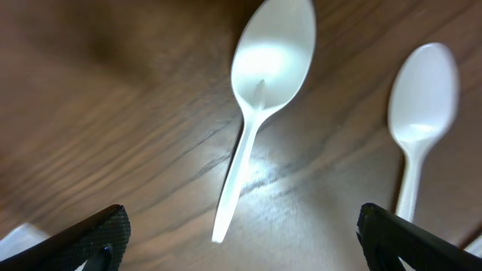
Do you know how far the fingertips are from the spoon at x=424, y=98?
(A) 127 millimeters (B) 333 millimeters (C) 206 millimeters (D) 78 millimeters
Answer: A
